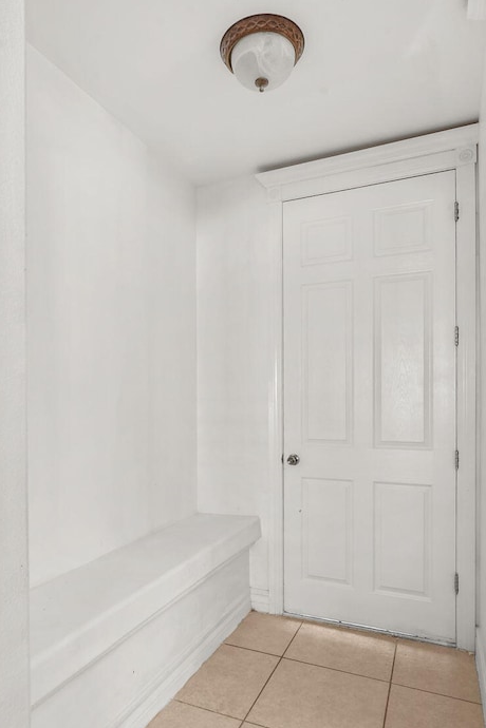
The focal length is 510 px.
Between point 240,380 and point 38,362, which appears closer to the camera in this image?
point 38,362

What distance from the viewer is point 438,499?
98.6 inches

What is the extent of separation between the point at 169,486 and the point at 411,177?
2003 millimetres

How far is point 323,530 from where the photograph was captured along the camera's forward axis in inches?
107

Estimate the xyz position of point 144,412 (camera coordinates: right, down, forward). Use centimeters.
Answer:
(-49, 24, 250)

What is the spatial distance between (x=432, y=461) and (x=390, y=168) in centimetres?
148

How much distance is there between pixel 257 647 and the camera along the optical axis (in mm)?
2371

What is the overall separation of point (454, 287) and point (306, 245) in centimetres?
79

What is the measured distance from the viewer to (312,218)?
2868 mm

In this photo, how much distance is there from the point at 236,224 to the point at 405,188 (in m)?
0.93

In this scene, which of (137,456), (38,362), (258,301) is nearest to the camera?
(38,362)

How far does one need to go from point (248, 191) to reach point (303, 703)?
101 inches

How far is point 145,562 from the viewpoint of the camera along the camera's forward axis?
2.03 m

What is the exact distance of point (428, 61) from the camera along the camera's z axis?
2096mm

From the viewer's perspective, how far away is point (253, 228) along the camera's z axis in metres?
3.00

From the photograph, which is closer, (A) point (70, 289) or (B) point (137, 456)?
(A) point (70, 289)

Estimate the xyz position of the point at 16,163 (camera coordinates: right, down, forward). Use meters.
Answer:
(-0.48, -0.42, 1.09)

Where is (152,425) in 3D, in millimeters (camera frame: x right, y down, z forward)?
(-462, 319, 2565)

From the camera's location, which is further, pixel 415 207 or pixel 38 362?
pixel 415 207

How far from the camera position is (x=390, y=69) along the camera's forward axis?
2134 millimetres

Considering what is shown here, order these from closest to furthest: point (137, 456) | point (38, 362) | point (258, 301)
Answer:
point (38, 362), point (137, 456), point (258, 301)

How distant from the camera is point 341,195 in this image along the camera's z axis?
2.81 meters

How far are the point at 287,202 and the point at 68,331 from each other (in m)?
1.53
